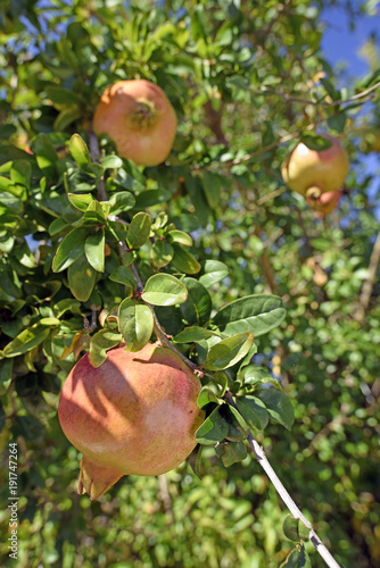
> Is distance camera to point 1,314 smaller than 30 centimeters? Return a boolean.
false
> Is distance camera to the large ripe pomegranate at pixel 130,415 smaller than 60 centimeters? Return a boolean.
true
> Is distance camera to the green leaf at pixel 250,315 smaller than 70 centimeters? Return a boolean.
true
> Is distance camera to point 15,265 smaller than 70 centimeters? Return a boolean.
true
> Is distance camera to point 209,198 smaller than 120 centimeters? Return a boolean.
true
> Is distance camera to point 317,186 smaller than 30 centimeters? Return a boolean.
false
